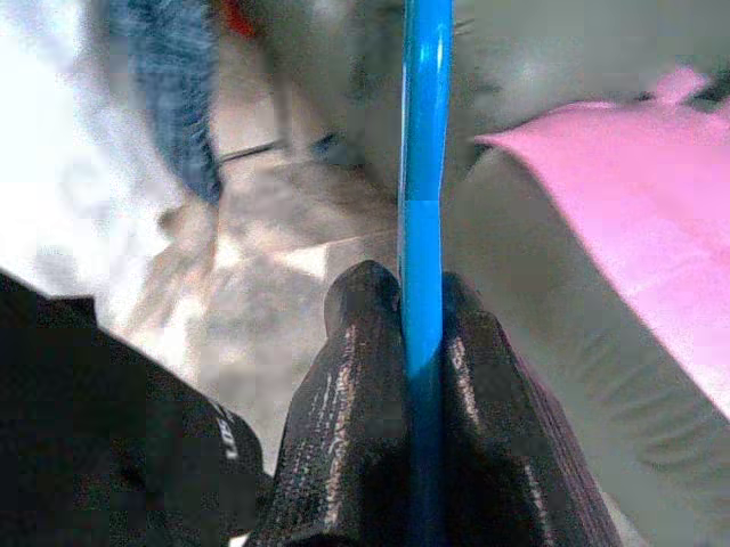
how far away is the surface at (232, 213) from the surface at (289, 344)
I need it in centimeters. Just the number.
37.1
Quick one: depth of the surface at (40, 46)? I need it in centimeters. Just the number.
52.2
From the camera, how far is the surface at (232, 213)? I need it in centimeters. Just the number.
108.1
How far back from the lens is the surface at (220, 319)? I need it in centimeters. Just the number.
91.8
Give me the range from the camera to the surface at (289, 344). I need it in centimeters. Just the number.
89.4
